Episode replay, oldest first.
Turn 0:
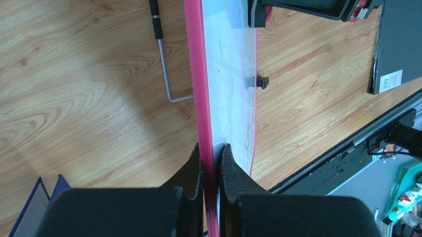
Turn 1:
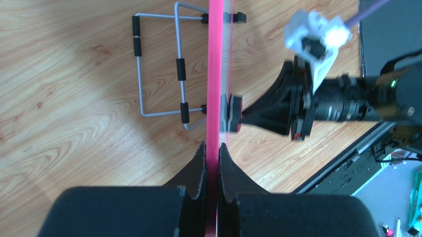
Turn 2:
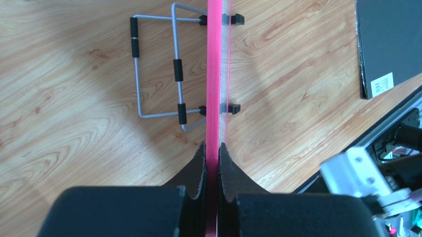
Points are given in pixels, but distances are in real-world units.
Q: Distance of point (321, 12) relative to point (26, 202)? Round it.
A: 62 centimetres
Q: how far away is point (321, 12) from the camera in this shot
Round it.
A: 44 centimetres
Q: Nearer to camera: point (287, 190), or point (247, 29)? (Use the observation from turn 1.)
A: Point (247, 29)
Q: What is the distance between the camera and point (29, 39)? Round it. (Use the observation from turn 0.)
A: 24 centimetres
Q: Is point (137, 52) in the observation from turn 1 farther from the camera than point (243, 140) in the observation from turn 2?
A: No
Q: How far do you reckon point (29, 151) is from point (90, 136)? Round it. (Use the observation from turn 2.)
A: 8 centimetres
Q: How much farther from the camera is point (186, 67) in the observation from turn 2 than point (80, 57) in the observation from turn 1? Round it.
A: 6 centimetres
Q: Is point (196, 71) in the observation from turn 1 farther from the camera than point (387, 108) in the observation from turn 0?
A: No
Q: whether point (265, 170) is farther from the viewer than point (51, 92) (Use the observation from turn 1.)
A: Yes
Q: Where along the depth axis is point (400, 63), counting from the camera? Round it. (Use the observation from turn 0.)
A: 52 centimetres
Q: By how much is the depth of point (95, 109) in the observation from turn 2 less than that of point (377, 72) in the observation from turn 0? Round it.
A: 17 centimetres
